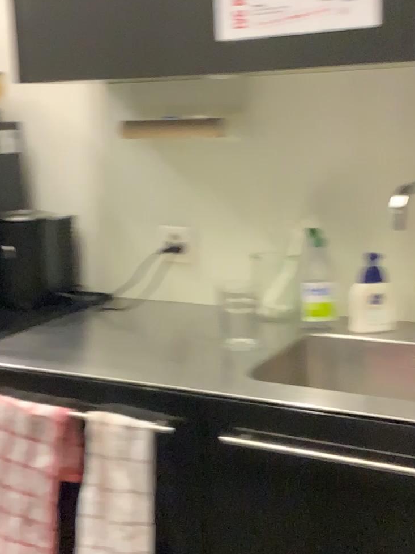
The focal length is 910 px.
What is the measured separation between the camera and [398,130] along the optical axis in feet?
6.31

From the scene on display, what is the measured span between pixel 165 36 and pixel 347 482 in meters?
0.89

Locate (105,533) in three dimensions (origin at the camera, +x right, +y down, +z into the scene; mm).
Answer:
(-182, 456, 1621)

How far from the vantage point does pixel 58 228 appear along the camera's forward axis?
2.15m

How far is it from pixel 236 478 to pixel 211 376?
192 millimetres

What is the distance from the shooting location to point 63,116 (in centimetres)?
228

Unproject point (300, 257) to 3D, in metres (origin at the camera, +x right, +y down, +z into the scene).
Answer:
(0.21, -0.04, 2.08)

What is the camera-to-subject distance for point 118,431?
1.58 m

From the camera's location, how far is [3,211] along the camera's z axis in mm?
2125

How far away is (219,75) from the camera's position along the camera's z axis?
2.03 m

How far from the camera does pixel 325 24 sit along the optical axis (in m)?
1.58

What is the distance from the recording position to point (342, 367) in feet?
6.04

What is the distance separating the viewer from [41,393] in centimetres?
171

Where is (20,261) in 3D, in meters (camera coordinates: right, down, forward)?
(-0.44, -0.04, 2.13)
